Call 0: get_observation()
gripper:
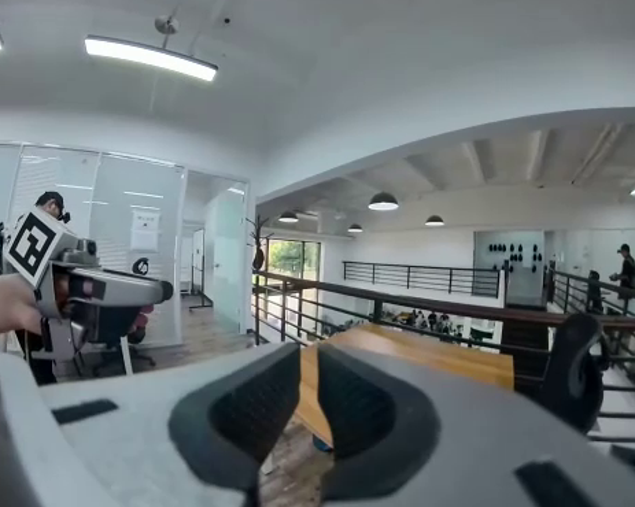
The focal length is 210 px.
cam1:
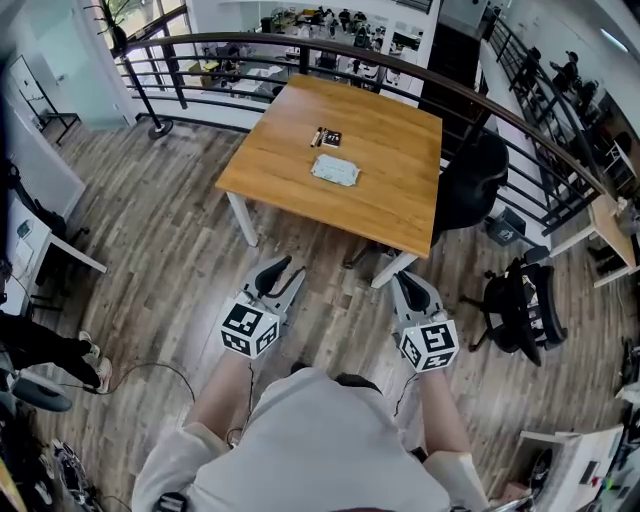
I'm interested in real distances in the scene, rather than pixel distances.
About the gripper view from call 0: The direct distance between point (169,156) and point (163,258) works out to 128cm.
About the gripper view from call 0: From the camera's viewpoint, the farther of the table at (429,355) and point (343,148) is point (343,148).
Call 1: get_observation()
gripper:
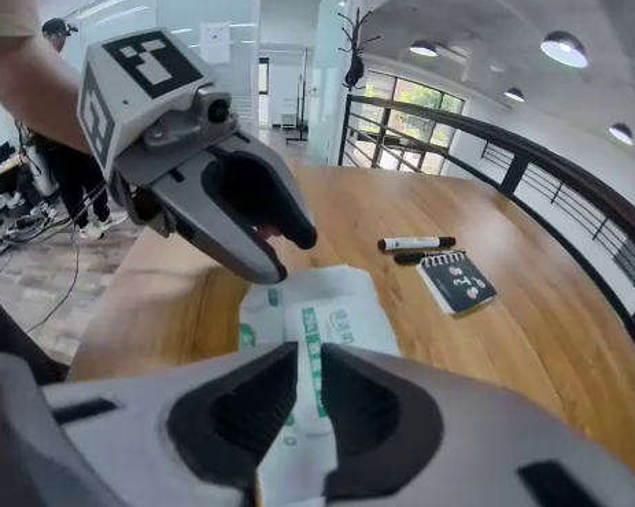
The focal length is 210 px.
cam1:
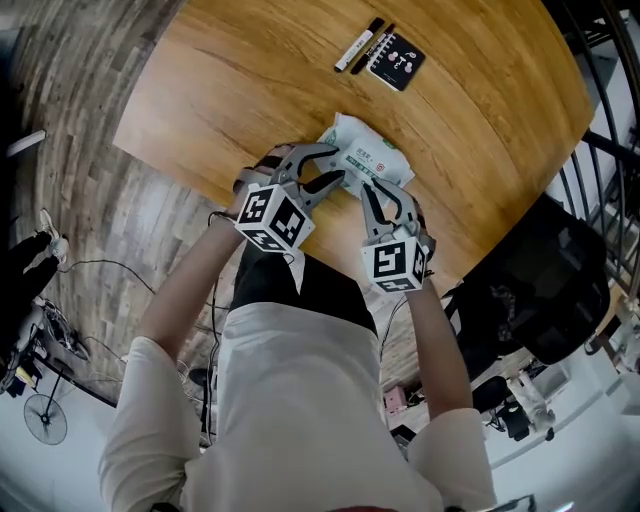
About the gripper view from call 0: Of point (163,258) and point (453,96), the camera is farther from point (163,258).
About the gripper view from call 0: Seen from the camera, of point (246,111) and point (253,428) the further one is point (246,111).
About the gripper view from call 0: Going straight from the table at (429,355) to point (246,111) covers 368cm.
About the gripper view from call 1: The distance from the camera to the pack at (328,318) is 16cm.
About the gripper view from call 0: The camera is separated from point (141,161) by 189cm.
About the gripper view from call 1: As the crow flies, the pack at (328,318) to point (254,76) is 255cm.
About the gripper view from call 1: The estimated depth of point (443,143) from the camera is 489cm.
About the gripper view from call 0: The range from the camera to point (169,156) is 209cm.
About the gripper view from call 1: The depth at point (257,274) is 12cm.
